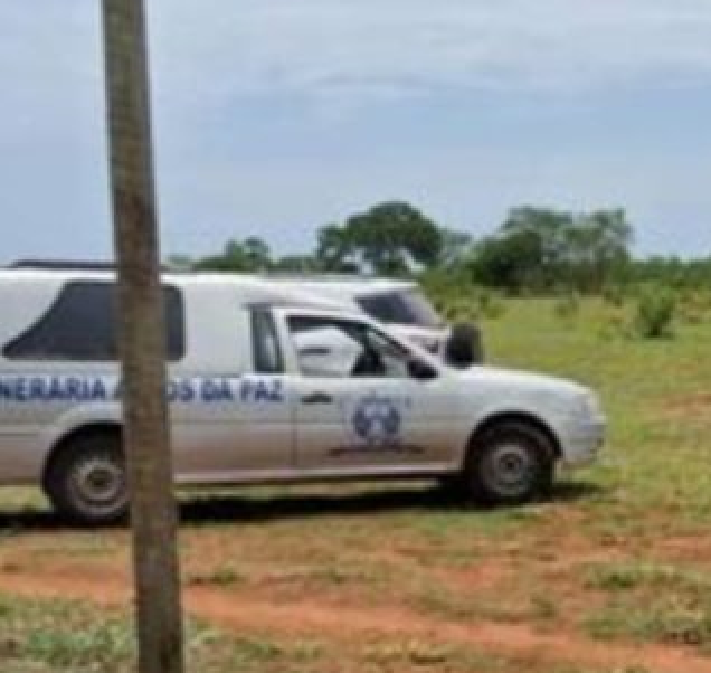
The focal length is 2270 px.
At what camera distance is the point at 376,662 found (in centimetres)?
910

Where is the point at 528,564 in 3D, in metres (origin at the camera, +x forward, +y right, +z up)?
(12.21, 0.93, -1.23)

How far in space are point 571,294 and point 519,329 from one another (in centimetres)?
1391

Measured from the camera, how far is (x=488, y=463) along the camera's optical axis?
15391 millimetres

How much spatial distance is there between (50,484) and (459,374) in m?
2.90

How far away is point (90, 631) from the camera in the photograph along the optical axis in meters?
9.66

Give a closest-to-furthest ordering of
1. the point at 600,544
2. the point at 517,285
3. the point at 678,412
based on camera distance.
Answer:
the point at 600,544
the point at 678,412
the point at 517,285

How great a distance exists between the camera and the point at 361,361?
15.3 meters

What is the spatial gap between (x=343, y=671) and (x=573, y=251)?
207ft

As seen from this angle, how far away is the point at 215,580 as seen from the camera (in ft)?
38.9

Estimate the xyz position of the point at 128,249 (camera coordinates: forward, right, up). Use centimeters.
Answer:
(721, -72, 28)

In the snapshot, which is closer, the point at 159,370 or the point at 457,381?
the point at 159,370

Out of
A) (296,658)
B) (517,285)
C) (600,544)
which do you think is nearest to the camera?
(296,658)

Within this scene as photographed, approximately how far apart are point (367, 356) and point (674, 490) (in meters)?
2.43

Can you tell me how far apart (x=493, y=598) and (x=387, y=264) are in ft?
190

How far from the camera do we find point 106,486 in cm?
1467

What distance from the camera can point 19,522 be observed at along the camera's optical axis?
15206mm

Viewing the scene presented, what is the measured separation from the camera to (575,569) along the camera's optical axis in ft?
38.8

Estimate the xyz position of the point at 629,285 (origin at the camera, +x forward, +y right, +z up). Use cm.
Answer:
(6464, 777, 145)

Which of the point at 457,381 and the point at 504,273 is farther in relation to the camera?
the point at 504,273

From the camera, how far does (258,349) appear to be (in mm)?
15019

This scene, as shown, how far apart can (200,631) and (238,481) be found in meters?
5.20

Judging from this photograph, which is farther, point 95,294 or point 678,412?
point 678,412
